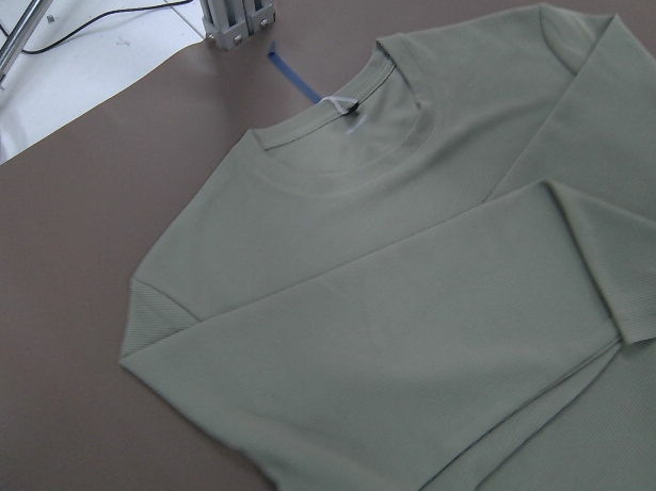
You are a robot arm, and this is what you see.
(1) I need the actual distance from pixel (96, 238) to pixel (250, 197), not the on-screen one. I need it in cm. Tell me briefly.
Solution: From pixel (96, 238) to pixel (250, 197) it is 13.2 cm.
(2) Figure out whether pixel (250, 197) or pixel (485, 455) is nearer the camera. Tell me briefly.
Solution: Measured from the camera, the closer of pixel (485, 455) and pixel (250, 197) is pixel (485, 455).
(3) Length of the straight line joining pixel (485, 455) and pixel (52, 180) in cm? Tell me briefly.
Solution: The straight-line distance between pixel (485, 455) and pixel (52, 180) is 41.7 cm.
(4) what is distance of pixel (12, 238) to the camera
I need it in cm. Tell me briefly.
Solution: Pixel (12, 238) is at a depth of 41.3 cm.
